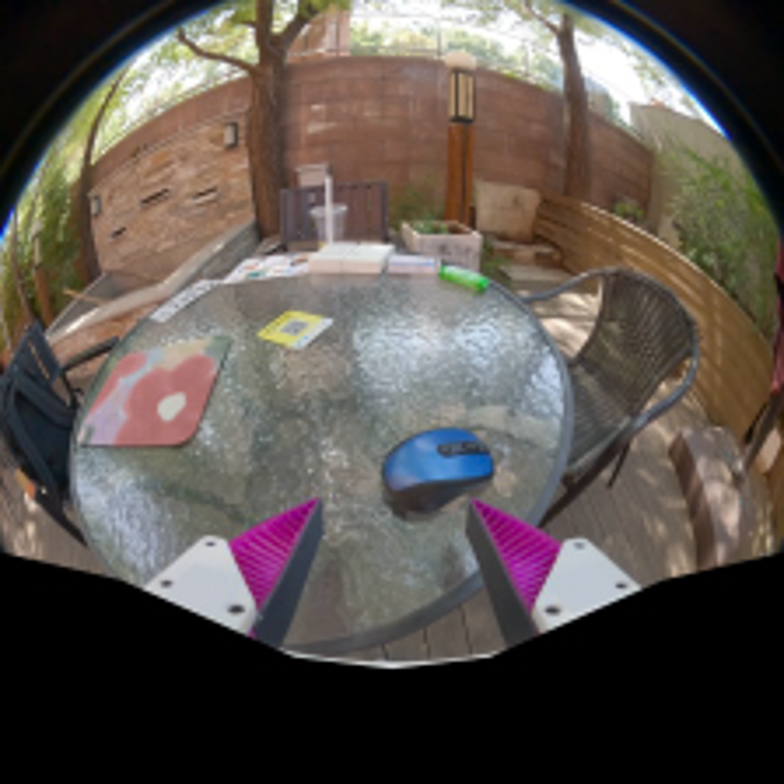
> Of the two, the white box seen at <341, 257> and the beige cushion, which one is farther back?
the beige cushion
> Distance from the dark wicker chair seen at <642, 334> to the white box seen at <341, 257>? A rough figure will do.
~89 centimetres
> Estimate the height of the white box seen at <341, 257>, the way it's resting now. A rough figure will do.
~4 centimetres
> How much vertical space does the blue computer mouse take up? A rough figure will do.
~3 centimetres
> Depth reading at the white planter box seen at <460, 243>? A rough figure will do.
~166 centimetres
